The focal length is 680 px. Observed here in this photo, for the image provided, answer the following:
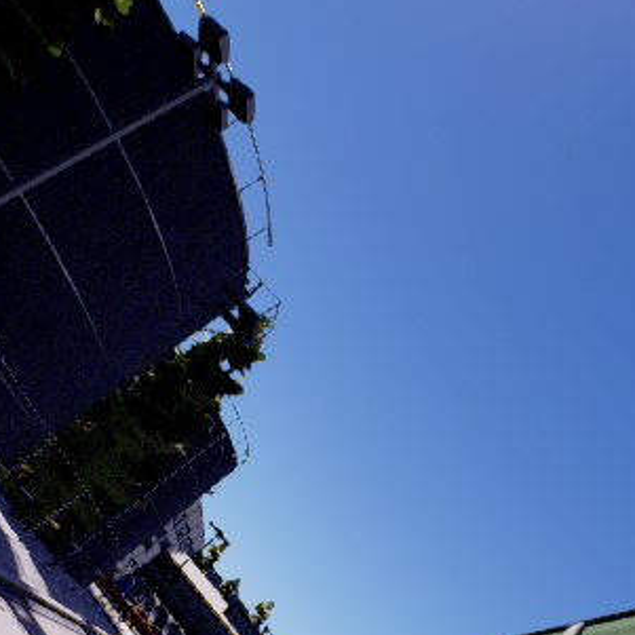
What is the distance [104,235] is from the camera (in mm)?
19431

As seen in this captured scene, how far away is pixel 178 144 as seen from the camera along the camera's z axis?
796 inches

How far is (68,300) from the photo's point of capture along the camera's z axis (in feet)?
63.5

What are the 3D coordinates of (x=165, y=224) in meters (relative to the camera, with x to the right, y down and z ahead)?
(-4.75, -2.75, 20.73)

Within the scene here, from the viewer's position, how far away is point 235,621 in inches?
2919

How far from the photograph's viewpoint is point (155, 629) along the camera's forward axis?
66420 millimetres

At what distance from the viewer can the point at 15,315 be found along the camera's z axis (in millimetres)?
18375

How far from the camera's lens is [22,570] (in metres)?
21.0

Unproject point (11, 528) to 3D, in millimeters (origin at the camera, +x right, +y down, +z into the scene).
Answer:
(-12394, 8495, 25362)

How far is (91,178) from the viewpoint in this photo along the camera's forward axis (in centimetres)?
1876

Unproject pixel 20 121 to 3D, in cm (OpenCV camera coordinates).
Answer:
(-779, -500, 1755)

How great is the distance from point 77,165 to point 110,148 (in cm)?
108

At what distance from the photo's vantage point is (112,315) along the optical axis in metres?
20.8
